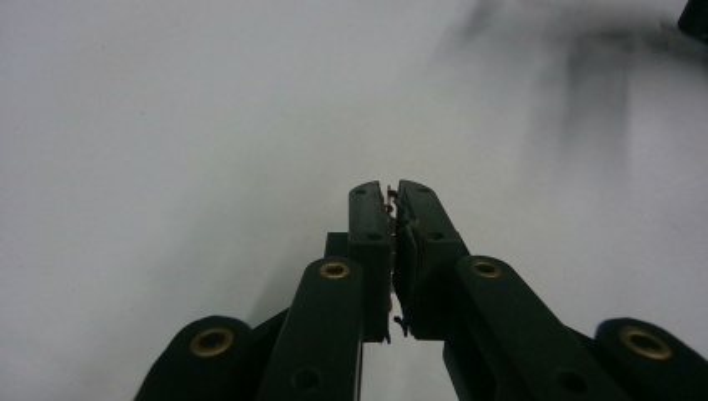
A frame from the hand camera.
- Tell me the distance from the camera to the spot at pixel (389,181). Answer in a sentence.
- Seen from the camera, the spot at pixel (389,181) lies at a depth of 0.189 m.
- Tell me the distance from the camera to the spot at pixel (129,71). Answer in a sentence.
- Seen from the camera, the spot at pixel (129,71) lies at a depth of 0.214 m.
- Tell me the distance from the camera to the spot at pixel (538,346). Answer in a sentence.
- Seen from the camera, the spot at pixel (538,346) lies at a depth of 0.054 m.
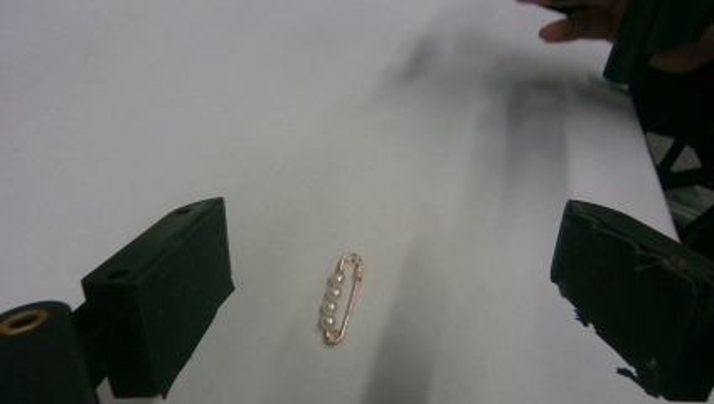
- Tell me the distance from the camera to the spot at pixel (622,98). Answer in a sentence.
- Seen from the camera, the spot at pixel (622,98) lies at a depth of 0.293 m.
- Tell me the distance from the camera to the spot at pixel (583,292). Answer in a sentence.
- Seen from the camera, the spot at pixel (583,292) lies at a depth of 0.082 m.
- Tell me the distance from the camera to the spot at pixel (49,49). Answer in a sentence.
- Seen from the camera, the spot at pixel (49,49) lies at a depth of 0.210 m.
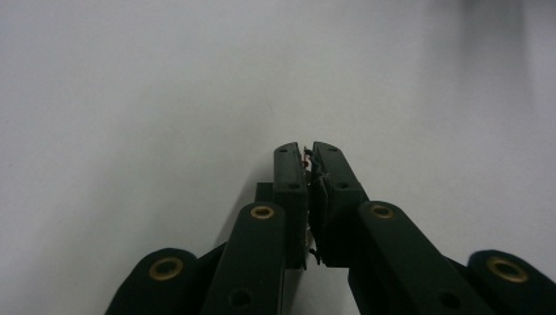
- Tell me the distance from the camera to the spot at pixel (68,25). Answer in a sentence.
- Seen from the camera, the spot at pixel (68,25) lies at a depth of 0.144 m.
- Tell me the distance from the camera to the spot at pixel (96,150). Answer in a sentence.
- Seen from the camera, the spot at pixel (96,150) lies at a depth of 0.113 m.
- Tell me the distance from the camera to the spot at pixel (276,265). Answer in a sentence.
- Seen from the camera, the spot at pixel (276,265) lies at a depth of 0.053 m.
